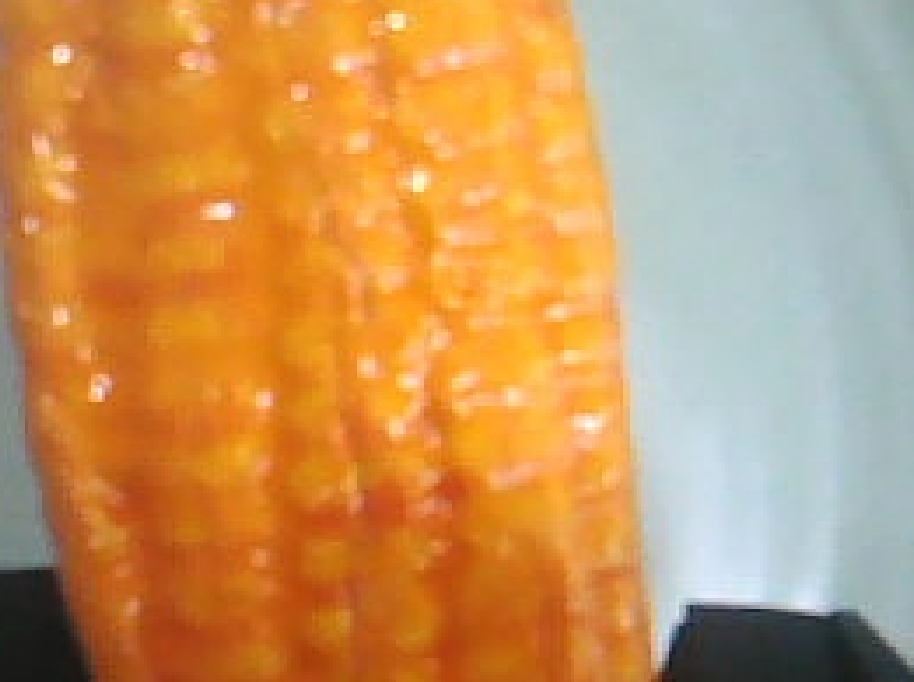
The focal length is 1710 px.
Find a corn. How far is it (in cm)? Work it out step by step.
Pixel: (306, 232)
Edges: (29, 432), (617, 358)
Size in the image = sqrt((617 - 29)^2 + (432 - 358)^2) = 593 px
True size: about 3.4 cm
Depth = focal length * true size / size in the image = 1710 * 3.4 / 593 = 9.8 cm
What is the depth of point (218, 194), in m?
0.09
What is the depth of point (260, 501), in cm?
9.2
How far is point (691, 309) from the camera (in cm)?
16.0
